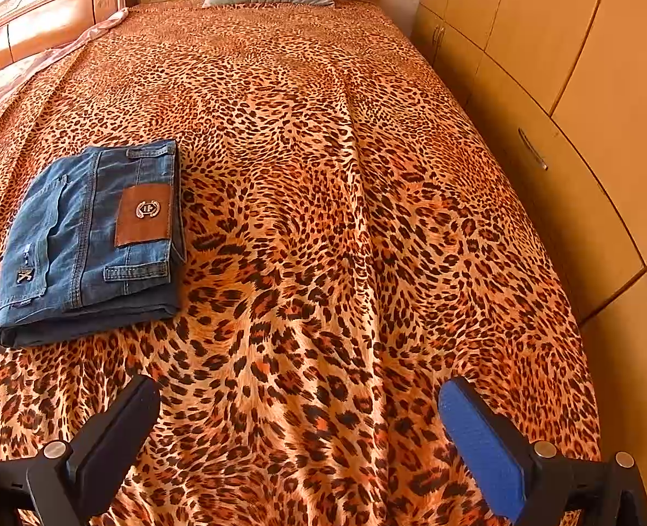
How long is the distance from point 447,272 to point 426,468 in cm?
20.9

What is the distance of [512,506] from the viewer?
53mm

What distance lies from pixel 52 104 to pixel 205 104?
426mm

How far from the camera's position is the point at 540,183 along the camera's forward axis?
0.69m

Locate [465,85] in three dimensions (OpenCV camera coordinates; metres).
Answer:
(0.528, -0.645, 1.026)

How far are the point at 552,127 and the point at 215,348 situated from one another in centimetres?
84.6

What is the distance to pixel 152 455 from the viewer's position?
21.7 centimetres

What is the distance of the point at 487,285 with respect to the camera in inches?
13.91

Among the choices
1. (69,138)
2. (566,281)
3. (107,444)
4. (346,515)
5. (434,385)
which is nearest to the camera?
(107,444)

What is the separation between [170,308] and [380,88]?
22.09 inches

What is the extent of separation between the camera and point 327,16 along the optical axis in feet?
3.15

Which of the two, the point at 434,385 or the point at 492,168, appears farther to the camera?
the point at 492,168

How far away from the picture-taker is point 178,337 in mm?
277

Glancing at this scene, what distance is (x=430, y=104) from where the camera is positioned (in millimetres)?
593

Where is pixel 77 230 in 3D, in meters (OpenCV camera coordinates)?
(-0.244, -0.036, 0.270)

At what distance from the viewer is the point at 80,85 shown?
22.43 inches

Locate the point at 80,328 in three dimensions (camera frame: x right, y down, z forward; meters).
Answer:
(-0.228, 0.060, 0.252)

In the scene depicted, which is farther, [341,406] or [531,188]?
[531,188]

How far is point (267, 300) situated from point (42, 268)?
234 millimetres

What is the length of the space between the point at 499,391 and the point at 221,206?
1.185ft

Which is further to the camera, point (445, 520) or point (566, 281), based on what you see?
point (566, 281)

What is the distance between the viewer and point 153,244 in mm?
285

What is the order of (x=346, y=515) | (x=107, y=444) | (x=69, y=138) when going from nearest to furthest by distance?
(x=107, y=444) → (x=346, y=515) → (x=69, y=138)
